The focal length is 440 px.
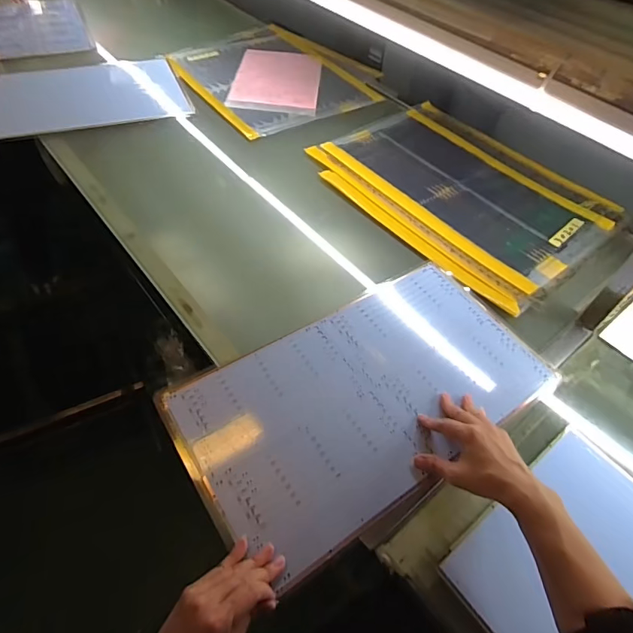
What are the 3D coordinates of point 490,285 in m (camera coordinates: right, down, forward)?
(0.294, -0.053, 0.744)

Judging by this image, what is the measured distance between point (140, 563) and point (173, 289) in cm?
112.2

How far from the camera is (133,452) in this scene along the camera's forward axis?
1392mm

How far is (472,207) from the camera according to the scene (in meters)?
0.898

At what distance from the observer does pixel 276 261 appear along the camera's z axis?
754mm

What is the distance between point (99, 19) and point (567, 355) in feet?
7.435

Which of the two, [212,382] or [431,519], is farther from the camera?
[212,382]

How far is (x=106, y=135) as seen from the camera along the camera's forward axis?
0.976m

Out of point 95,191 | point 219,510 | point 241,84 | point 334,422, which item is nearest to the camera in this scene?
point 219,510

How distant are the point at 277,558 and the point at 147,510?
1151mm

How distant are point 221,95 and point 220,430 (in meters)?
0.912

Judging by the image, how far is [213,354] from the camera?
0.626 m

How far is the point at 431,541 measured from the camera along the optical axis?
0.491 m

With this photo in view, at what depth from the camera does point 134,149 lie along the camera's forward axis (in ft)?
3.156

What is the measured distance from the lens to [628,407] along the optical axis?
63.0 cm

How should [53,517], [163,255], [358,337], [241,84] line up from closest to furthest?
[358,337], [163,255], [241,84], [53,517]

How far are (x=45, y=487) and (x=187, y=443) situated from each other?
97.3 cm

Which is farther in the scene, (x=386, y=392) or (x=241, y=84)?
(x=241, y=84)

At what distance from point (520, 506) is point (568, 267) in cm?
51.4

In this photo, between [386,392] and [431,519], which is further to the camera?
[386,392]

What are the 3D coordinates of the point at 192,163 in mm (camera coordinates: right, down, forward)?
(-268, -331, 953)

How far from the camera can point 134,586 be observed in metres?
1.365

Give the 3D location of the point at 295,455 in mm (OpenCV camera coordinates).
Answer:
(-26, 168, 533)
